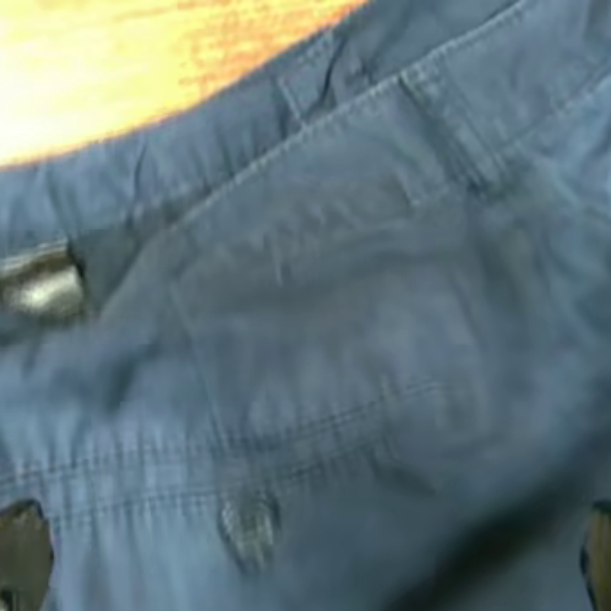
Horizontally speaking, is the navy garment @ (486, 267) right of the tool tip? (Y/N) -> Y
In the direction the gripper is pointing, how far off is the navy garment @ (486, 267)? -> 0.126 metres
